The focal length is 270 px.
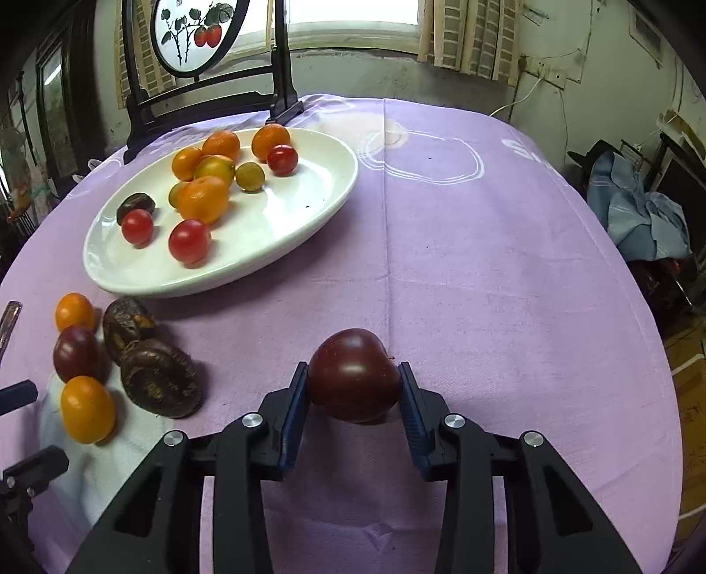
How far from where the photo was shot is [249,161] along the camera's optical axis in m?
0.26

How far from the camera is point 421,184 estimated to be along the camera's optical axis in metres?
0.23

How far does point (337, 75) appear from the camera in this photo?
29.57 inches

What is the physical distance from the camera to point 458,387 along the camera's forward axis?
123mm

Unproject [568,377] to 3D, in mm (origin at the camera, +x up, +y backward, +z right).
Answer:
(-45, -120, 127)

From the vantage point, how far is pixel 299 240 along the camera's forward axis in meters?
0.15

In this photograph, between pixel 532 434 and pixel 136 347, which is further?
pixel 136 347

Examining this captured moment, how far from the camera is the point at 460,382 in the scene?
0.409 feet

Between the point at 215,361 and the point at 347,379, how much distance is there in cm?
8.0

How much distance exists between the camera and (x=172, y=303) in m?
0.15

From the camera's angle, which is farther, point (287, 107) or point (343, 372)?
point (287, 107)

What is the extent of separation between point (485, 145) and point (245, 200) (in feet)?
1.06

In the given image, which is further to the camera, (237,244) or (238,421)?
(237,244)

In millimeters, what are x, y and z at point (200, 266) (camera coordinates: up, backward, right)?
(23, -163, -105)

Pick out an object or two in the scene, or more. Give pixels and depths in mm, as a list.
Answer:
- dark red tomato [353,375]: 97 mm
- black framed stand [213,108]: 355 mm

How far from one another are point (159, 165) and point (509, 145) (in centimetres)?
48.3

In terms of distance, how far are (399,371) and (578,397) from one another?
4.60 inches

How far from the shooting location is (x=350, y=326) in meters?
0.15
